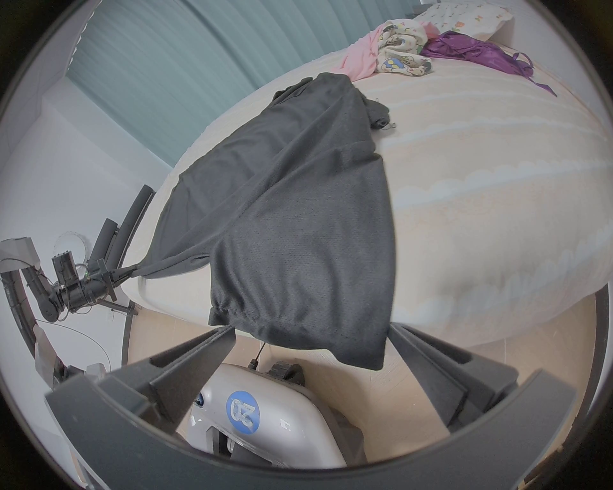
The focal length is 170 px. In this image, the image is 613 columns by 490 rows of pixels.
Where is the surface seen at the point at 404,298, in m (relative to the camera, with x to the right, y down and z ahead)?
(0.057, 0.031, 0.084)

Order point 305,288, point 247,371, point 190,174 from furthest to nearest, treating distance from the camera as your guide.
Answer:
point 190,174 > point 247,371 > point 305,288

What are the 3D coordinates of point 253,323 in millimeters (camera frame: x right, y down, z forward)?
(-41, 60, 117)

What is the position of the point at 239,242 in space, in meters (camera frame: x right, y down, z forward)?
(-0.061, -0.003, 0.146)

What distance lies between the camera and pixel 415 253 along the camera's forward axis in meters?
0.09

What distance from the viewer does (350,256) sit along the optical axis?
0.10 metres

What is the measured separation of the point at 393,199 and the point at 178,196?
0.51m

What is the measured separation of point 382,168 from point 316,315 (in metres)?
0.12

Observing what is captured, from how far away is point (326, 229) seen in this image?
0.12 metres

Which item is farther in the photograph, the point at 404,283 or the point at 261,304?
the point at 261,304

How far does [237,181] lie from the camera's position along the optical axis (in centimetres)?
21.9

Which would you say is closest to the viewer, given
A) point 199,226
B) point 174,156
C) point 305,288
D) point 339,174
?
point 305,288

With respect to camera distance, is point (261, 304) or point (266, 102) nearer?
point (261, 304)

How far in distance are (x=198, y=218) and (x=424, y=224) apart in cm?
28.4

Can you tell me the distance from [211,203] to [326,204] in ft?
0.65

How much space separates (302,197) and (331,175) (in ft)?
0.10

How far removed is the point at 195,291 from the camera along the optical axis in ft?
0.57

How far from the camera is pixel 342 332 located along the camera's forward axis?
9.1 cm

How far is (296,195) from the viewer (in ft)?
0.45

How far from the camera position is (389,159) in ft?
0.41

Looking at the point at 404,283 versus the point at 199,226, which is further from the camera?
the point at 199,226

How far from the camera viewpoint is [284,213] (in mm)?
137

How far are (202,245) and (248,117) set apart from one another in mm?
482
